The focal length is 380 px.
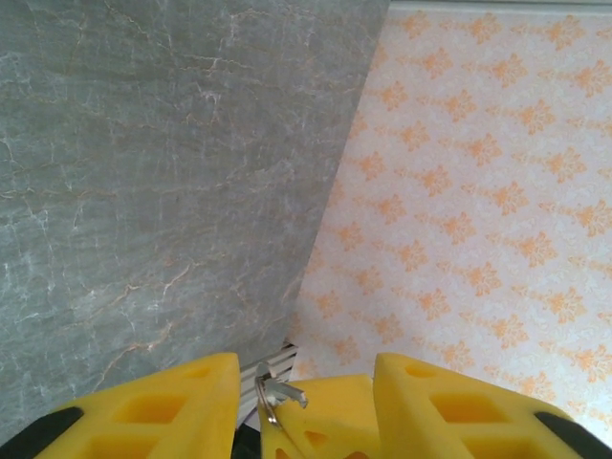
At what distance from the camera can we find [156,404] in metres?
0.072

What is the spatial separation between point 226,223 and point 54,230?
0.192m

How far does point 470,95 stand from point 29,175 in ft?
2.217

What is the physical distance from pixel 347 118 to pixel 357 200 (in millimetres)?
167

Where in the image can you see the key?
(282,390)

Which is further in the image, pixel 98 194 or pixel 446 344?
pixel 446 344

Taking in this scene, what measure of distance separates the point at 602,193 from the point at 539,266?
0.467 feet

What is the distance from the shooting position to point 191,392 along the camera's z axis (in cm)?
7.0

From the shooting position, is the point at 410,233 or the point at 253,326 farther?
the point at 410,233

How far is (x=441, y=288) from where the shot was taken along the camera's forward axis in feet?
2.168

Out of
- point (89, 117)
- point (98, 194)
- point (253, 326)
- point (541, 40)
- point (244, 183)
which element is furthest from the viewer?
point (541, 40)

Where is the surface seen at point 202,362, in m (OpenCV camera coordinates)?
(-0.023, 0.030, 0.085)

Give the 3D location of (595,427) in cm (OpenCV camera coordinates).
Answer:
(43.8, 29.4, 55.7)

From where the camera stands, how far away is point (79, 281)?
0.950ft

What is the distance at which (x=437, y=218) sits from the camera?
2.212 feet

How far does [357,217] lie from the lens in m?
0.737

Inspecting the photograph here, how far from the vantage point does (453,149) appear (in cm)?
67.3

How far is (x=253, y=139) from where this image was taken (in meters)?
0.431
